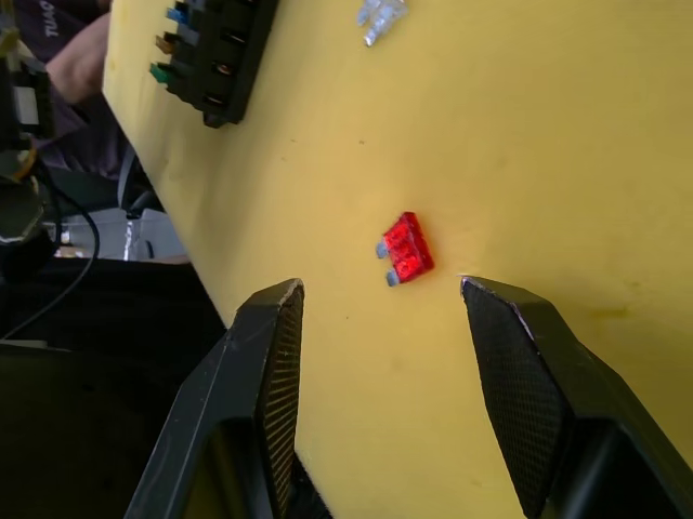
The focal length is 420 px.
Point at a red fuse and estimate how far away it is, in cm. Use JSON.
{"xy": [403, 243], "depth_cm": 12.4}
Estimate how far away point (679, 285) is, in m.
0.081
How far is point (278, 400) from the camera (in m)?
0.068
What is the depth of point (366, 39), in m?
0.149
